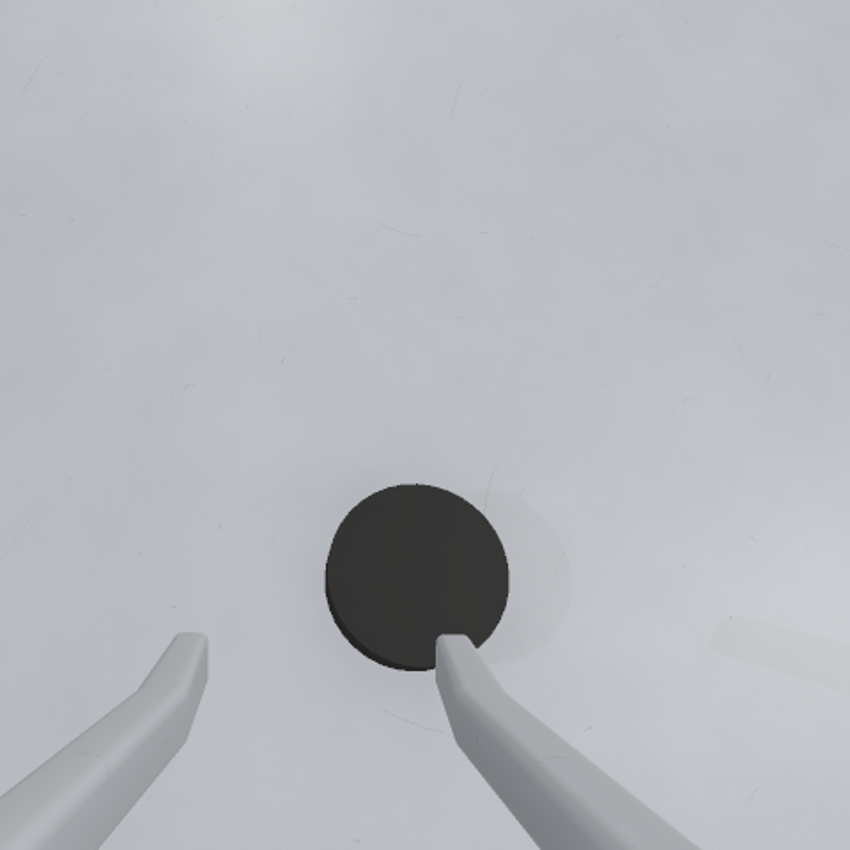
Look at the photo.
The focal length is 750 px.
**Question:** Find the gripper-frame vertical offset from the pointing axis to the spot at 411,277. No need to be exact.
**Answer:** up 0.08 m

**Question:** If the end effector travels 0.2 m straight along where it's pointed, does it stop short of the cap? True or false?
**Answer:** false

**Question:** If I want the fingers aimed exactly at the spot at 790,151, how do I shift them without going forward? No need to be exact.
**Answer:** right 0.20 m, up 0.13 m

**Question:** Find the left/right offset of the cap relative to the tips of the gripper. No need to be exact.
**Answer:** right 0.03 m

**Question:** How far do the fingertips need to slide left or right to match up with the spot at 411,277? No need to be exact.
**Answer:** right 0.03 m

